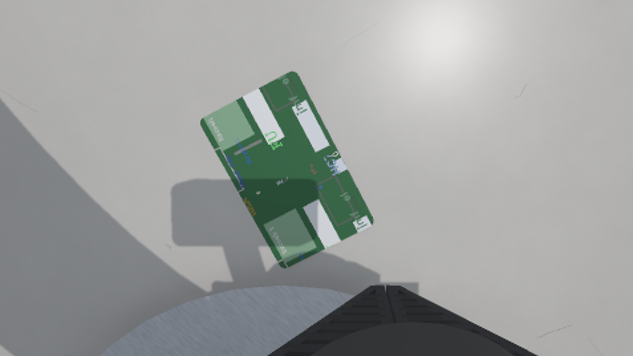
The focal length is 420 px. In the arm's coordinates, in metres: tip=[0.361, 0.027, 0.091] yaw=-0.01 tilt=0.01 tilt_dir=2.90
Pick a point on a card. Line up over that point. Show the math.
Card: at (287, 170)
Going straight down, the gripper lands at: (376, 236)
Error right in the picture ≈ -0.045 m
Error up in the picture ≈ 0.034 m
Picture right, in the arm's axes = (cos(yaw), sin(yaw)) = (cos(-0.01), sin(-0.01)) = (1.000, -0.010)
Picture up, in the arm's axes = (-sin(yaw), cos(yaw)) = (0.010, 1.000)
Move = error right × picture right + error up × picture up = -0.045 × (1.000, -0.010) + 0.034 × (0.010, 1.000) = (-0.045, 0.034) m
Goal = tip + move = (0.361, 0.027) + (-0.045, 0.034) = (0.316, 0.061) m
Length of the move = √((-0.045)² + 0.034²) = 0.056 m
Lined up before the move (within 0.02 m)? 0.056 ≥ 0.02, so no
